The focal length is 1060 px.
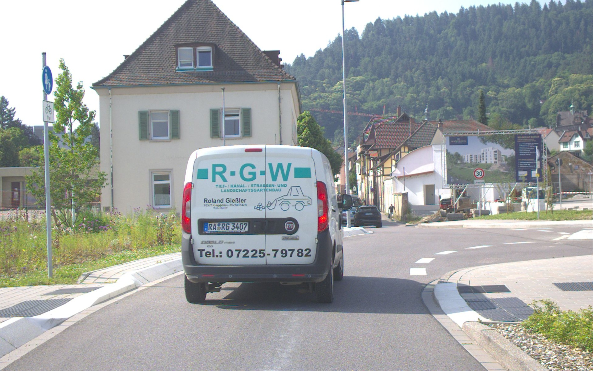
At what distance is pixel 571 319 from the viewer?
374 inches

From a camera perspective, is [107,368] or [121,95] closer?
[107,368]

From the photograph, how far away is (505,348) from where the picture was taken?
332 inches

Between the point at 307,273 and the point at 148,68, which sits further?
the point at 148,68

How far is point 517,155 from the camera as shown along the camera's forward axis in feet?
219

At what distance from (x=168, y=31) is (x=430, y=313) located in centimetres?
5472

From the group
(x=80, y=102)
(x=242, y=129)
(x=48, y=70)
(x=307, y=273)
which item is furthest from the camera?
(x=242, y=129)

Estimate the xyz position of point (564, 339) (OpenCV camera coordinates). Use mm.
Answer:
(2207, 1280, 8658)

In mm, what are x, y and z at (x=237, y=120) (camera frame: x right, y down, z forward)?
(-3670, -3917, 68413)

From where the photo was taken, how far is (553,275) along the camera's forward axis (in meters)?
14.6

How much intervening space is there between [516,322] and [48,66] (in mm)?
7981

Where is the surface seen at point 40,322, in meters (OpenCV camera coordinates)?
(-2.45, 1.35, 10.19)

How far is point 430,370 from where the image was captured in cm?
815

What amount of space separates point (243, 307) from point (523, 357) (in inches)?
186

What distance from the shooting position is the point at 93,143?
3800 centimetres

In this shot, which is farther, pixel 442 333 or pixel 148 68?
pixel 148 68

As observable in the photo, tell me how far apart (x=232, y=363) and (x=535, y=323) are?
296cm

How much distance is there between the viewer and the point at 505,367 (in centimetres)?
820

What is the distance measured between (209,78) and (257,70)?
2862 millimetres

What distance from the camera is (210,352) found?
891cm

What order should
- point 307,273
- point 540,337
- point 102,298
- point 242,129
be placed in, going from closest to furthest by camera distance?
point 540,337
point 307,273
point 102,298
point 242,129

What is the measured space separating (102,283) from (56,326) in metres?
4.27

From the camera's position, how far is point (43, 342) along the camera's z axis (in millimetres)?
9559
